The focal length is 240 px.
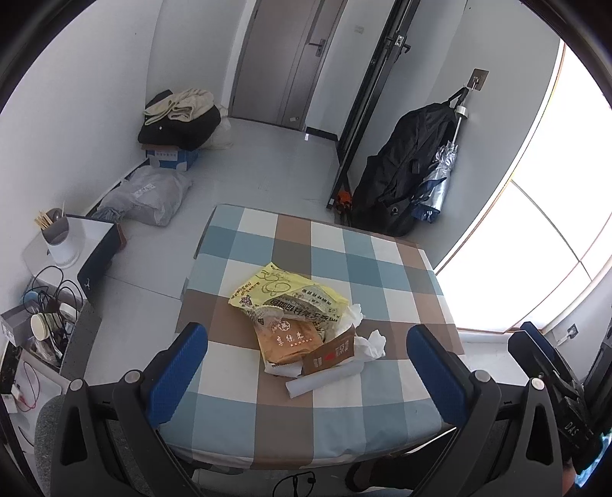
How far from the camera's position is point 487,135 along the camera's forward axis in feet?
1.21

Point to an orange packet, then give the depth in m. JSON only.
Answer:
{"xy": [291, 340], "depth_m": 0.239}

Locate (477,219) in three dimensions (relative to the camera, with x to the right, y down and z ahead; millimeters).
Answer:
(387, -94, 420)

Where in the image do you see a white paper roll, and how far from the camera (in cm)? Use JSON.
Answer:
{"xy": [325, 380], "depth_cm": 24.9}

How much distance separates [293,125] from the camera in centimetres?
226.4

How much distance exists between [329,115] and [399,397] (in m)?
2.57

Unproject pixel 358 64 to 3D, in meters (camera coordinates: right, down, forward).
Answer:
(0.525, -1.928, 1.671)

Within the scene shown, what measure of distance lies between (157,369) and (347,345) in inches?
8.35

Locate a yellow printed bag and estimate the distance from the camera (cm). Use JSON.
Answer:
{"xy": [283, 294], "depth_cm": 28.2}

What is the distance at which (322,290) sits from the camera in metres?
0.30

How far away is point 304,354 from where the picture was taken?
9.06 inches

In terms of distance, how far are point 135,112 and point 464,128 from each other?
1405mm

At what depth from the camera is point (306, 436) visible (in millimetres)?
204

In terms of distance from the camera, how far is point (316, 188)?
57.23 inches

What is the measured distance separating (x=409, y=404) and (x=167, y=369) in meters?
0.31

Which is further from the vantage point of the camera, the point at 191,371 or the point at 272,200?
the point at 272,200

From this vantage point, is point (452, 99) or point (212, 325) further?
point (452, 99)

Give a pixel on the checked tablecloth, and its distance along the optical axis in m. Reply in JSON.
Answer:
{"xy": [383, 268], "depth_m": 0.419}

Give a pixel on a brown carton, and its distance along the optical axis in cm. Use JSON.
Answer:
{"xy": [333, 350], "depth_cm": 23.3}

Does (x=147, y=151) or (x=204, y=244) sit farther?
(x=147, y=151)

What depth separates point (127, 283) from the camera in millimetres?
669

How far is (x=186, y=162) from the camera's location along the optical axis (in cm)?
118.6
